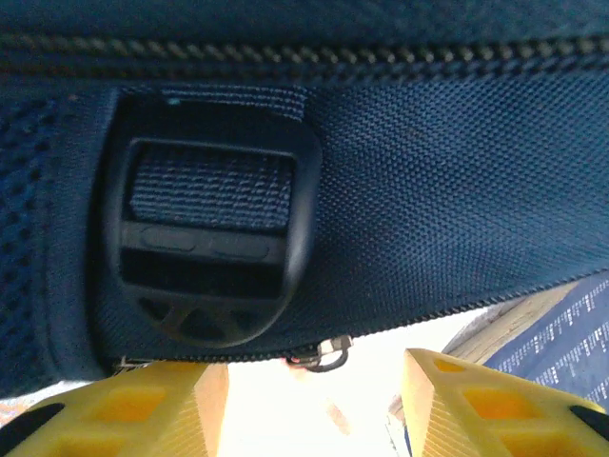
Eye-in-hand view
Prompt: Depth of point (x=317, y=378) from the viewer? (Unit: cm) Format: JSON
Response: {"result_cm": 15.8}

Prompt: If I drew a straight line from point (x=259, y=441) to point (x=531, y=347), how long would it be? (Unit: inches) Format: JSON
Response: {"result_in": 5.9}

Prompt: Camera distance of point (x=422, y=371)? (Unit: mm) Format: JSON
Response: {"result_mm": 77}

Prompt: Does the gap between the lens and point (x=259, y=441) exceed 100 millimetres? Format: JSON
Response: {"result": true}

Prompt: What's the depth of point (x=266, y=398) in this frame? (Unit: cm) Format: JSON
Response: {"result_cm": 14.7}

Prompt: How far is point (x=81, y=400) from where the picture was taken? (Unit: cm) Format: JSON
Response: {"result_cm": 6.7}

